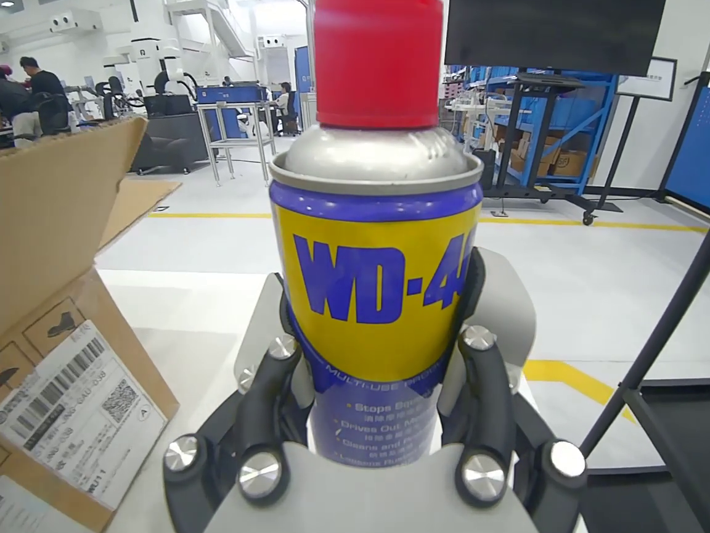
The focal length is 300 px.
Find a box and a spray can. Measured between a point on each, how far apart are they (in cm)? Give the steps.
Box: at (86, 403), depth ≈ 17.8 cm
Spray can: at (376, 197), depth ≈ 6.3 cm
Difference across the image ≈ 21.5 cm
Depth difference = 17.8 - 6.3 = 11.5 cm
Straight-line distance = √(difference across the image² + depth difference²) = √(21.5² + 11.5²) = 24.4 cm
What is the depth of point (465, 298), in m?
0.091
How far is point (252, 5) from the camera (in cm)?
484.0
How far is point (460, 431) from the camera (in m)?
0.073
